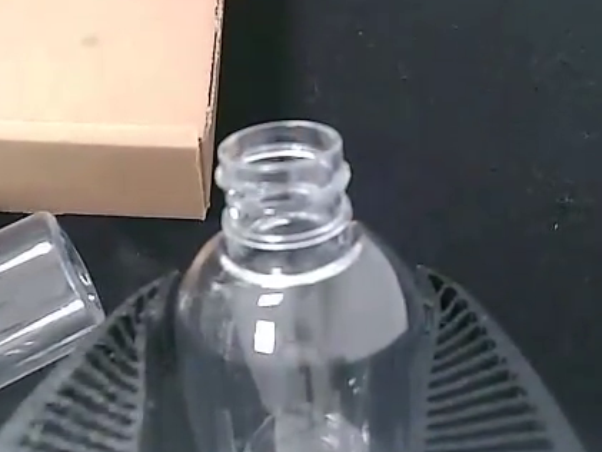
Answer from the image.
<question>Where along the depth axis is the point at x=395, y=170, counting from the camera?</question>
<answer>Depth: 0.237 metres.</answer>
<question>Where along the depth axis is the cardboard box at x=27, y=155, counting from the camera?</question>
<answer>Depth: 0.183 metres.</answer>
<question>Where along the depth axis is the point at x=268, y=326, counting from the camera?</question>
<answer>Depth: 0.108 metres.</answer>
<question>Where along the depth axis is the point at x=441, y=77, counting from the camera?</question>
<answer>Depth: 0.254 metres.</answer>
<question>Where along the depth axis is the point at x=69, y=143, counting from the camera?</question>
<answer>Depth: 0.177 metres.</answer>
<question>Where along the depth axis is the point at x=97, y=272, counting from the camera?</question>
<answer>Depth: 0.215 metres.</answer>
